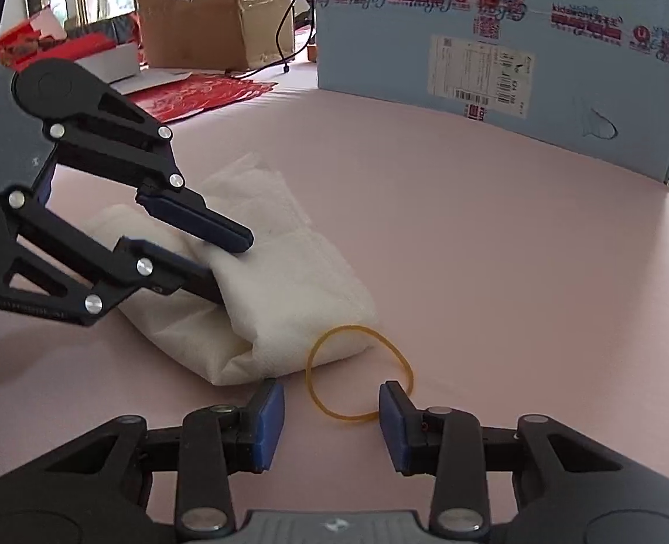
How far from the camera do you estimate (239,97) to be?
1.865 feet

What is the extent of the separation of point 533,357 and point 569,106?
324 millimetres

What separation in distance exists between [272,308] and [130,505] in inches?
4.86

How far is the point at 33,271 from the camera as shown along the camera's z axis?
13.9 cm

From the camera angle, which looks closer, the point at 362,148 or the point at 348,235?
the point at 348,235

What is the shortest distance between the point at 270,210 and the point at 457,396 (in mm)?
132

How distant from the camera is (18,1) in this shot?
14.028ft

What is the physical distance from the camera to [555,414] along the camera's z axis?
0.528ft

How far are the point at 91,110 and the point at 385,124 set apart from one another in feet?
1.095

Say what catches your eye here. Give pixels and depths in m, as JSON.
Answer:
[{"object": "blue carton", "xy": [508, 17], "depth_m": 0.377}, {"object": "pink worktop", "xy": [508, 246], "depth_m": 0.261}, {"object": "rolled bag", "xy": [286, 305], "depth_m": 0.179}]

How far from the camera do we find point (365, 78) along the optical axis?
0.534m

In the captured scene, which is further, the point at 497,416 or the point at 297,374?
the point at 297,374

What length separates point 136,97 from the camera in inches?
24.63

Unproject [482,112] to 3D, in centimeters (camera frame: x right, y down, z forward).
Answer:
(16.7, -18.1, 45.4)

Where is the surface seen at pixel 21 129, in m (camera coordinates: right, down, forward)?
(-0.139, -0.065, 0.151)

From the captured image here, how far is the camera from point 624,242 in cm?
26.4

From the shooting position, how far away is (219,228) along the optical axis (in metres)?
0.195
